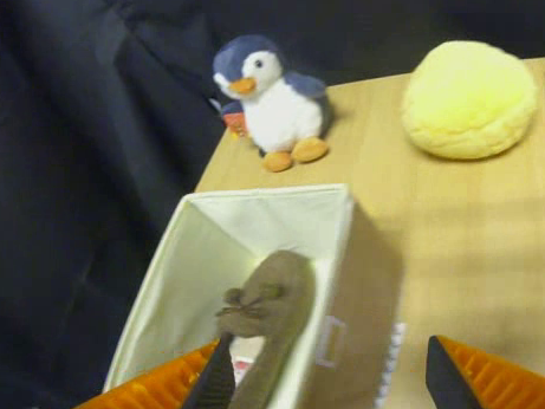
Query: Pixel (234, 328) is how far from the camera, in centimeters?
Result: roughly 42.7 centimeters
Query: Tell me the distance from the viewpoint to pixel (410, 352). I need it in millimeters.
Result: roughly 360 millimeters
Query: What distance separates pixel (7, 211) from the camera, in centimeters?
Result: roughly 71.0 centimeters
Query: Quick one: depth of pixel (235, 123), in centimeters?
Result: roughly 62.4 centimeters
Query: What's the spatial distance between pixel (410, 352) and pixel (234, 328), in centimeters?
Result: roughly 19.8 centimeters
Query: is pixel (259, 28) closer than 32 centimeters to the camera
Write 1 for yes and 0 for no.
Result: 0
